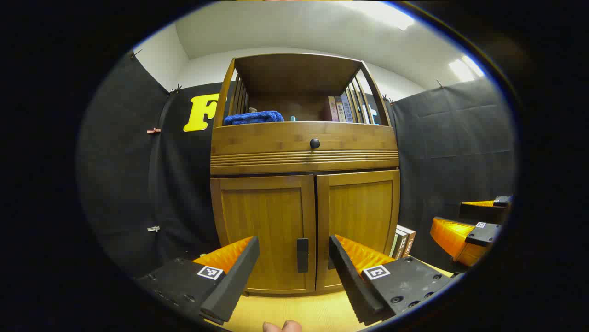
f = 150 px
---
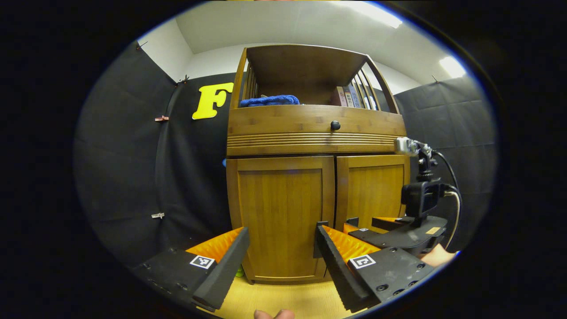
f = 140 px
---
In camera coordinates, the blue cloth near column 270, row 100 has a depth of 0.416 meters.
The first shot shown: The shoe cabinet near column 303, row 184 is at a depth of 0.378 meters.
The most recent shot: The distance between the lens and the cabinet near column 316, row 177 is 0.353 meters.
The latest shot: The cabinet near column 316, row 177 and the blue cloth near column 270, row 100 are 0.303 meters apart.
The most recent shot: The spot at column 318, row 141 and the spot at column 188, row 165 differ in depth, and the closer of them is the spot at column 318, row 141.
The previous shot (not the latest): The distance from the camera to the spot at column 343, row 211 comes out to 0.383 meters.
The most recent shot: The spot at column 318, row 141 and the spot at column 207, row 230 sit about 0.943 meters from each other.
